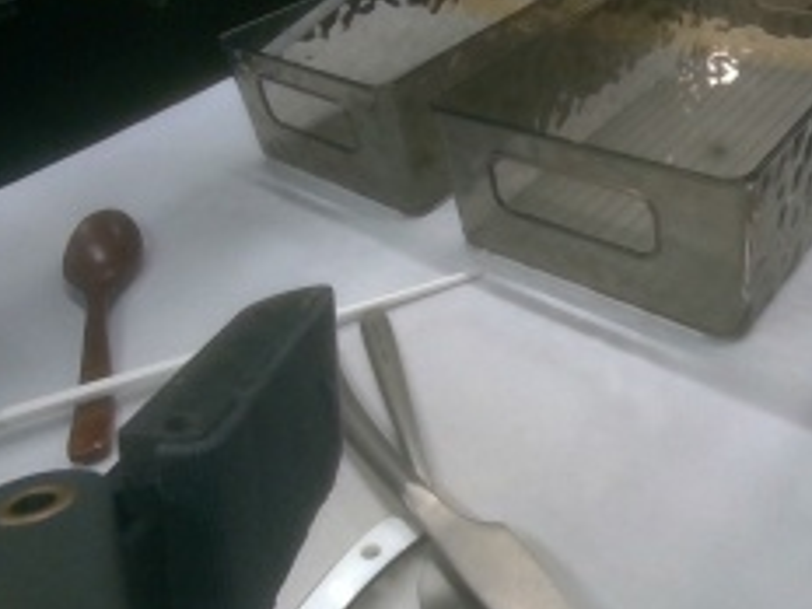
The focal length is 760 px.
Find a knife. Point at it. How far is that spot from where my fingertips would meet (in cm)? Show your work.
Where the fingertips would meet: at (583, 325), depth ≈ 11.2 cm
Knife: at (491, 565), depth ≈ 22.7 cm
Ahead = object depth − fingertip depth = 22.7 − 11.2 = 11.5 cm
Right of the fingertips ≈ -1.8 cm
Down from the fingertips ≈ 7.9 cm
Straight-line distance = √(ahead² + right² + down²) = √(11.5² + (-1.8)² + 7.9²) = 14.1 cm
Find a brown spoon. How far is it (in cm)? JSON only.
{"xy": [99, 260], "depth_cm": 39.1}
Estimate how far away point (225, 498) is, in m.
0.065
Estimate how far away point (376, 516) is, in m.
0.265
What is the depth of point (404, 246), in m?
0.389
